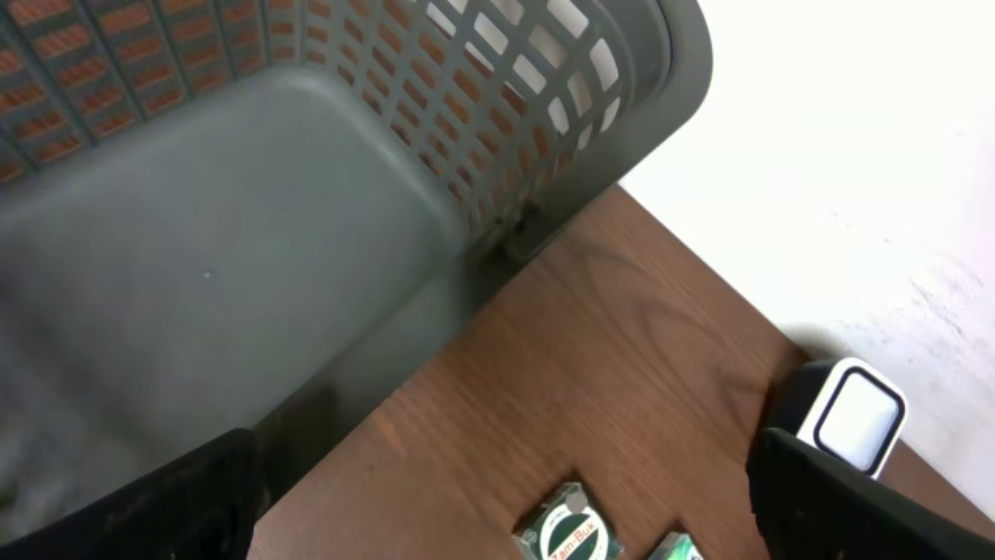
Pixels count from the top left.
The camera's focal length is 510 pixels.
[INFO] the grey basket located at column 254, row 231 left/right of gripper: left
[INFO] TCP to the grey basket located at column 254, row 231 along tool axis (cm): 27.2
